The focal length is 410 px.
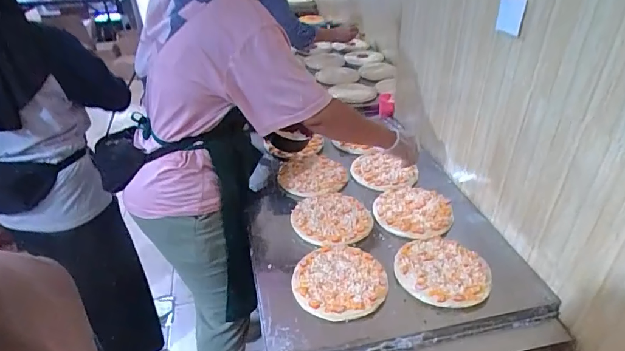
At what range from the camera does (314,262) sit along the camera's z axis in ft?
2.998

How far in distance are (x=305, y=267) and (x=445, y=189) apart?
55.6 centimetres

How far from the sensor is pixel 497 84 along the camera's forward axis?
1.024 m

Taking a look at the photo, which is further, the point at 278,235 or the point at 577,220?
the point at 278,235

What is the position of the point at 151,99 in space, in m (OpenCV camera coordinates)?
(-0.392, -0.186, 0.999)

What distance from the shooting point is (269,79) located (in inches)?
35.83

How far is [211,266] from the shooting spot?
1.035 m

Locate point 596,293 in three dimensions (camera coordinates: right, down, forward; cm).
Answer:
(52.4, 21.9, 75.7)

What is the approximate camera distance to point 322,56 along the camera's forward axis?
2.284 meters

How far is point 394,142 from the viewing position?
1122 mm

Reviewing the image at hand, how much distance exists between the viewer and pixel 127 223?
1.498 meters

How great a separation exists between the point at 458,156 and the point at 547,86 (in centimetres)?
44.2

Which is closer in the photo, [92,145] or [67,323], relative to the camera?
[67,323]

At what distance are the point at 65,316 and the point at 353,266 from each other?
71.0 cm

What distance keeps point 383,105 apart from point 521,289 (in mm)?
1031

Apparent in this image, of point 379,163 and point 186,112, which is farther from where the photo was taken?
point 379,163

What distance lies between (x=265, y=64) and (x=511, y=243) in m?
0.713

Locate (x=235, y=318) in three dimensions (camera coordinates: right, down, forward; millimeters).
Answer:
(-211, 392, 1122)

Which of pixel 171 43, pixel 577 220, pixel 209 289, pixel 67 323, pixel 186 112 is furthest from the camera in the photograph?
pixel 209 289

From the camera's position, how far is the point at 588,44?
721 mm

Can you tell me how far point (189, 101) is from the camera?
0.941m

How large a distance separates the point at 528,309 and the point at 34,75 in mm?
1288

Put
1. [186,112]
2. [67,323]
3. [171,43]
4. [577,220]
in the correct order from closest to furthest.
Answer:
[67,323] < [577,220] < [171,43] < [186,112]
